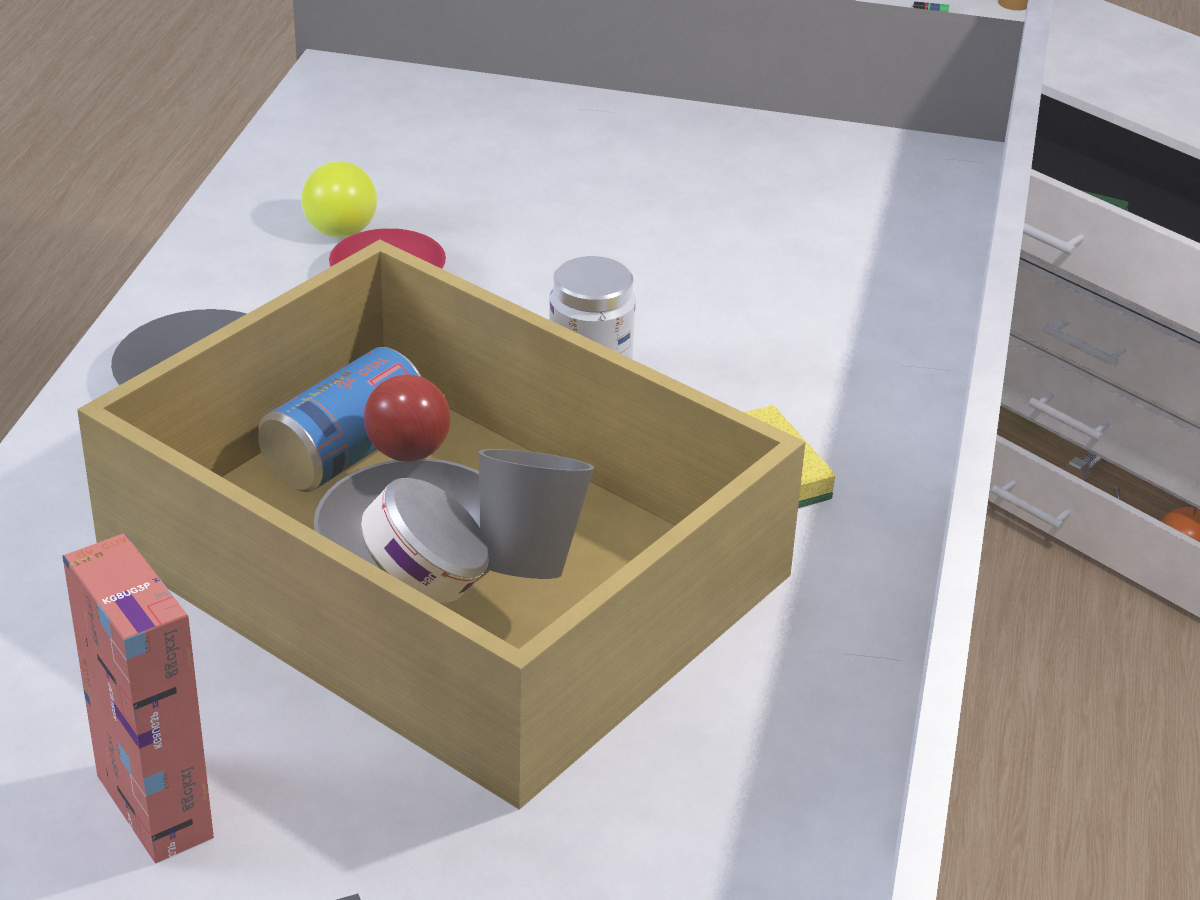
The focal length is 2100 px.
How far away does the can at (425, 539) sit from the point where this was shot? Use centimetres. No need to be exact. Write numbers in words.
one hundred thirty-five centimetres
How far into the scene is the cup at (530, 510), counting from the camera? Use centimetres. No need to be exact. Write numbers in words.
one hundred thirty-eight centimetres
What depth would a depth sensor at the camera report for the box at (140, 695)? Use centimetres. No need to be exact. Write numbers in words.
one hundred nineteen centimetres
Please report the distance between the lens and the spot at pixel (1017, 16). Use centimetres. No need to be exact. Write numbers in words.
two hundred sixty-one centimetres
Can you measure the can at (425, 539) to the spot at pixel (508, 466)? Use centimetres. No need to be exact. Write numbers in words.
eight centimetres
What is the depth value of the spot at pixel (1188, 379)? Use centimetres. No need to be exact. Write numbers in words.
two hundred forty-eight centimetres
